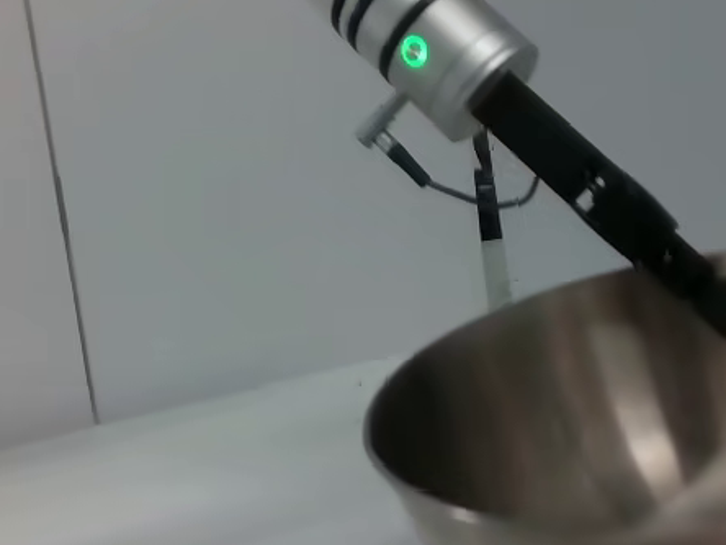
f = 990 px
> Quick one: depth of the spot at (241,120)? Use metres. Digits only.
0.87
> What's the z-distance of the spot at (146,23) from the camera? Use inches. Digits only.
33
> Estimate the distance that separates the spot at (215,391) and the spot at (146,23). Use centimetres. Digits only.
33
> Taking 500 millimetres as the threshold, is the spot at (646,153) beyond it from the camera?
yes
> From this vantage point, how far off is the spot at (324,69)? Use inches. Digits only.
35
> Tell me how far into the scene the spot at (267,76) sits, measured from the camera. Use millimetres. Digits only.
878
